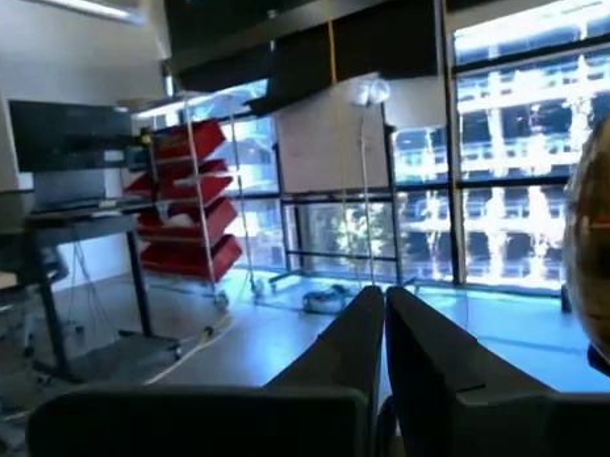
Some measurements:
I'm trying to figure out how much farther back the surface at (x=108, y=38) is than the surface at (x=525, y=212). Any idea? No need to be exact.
Roughly 0.7 meters
